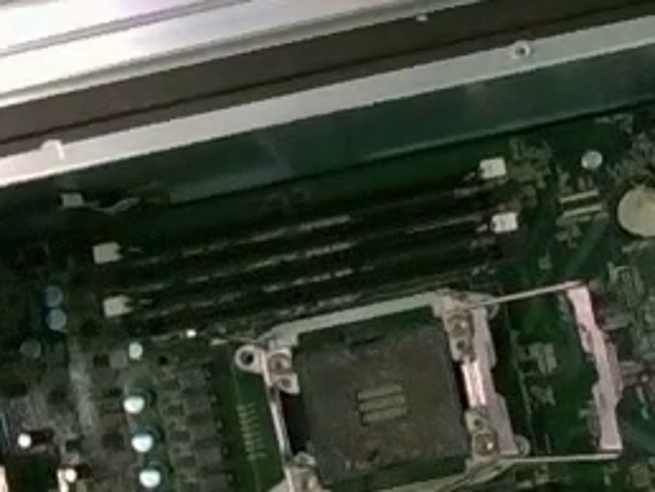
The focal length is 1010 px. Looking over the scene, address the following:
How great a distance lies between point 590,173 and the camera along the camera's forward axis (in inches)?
15.20

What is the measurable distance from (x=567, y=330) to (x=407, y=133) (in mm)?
101

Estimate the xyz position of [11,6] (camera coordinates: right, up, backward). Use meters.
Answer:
(-0.129, 0.098, -0.431)

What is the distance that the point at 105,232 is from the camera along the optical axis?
394 mm

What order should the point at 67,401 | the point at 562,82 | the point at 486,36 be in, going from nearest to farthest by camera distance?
the point at 486,36
the point at 562,82
the point at 67,401

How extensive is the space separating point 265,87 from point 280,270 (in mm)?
154

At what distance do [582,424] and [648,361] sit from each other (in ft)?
0.117

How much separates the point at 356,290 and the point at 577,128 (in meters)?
0.106

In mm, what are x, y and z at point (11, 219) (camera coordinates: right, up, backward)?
(-108, 9, -356)

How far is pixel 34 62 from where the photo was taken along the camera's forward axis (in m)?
0.427

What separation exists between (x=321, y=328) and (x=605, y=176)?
0.410 ft

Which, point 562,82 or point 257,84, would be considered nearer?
point 257,84

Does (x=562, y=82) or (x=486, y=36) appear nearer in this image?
(x=486, y=36)

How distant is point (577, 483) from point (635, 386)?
1.72 inches

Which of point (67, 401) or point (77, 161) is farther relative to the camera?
point (67, 401)

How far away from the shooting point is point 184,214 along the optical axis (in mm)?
397

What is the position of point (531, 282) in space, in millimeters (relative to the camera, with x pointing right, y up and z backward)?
(79, -14, -384)

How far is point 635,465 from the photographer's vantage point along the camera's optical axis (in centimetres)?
37.6

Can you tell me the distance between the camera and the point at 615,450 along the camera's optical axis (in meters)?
0.328

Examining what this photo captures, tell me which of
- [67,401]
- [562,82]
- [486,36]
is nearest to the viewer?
[486,36]

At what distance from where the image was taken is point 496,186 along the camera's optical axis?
0.374 m

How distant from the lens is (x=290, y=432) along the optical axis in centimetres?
38.7

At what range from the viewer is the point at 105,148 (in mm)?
248
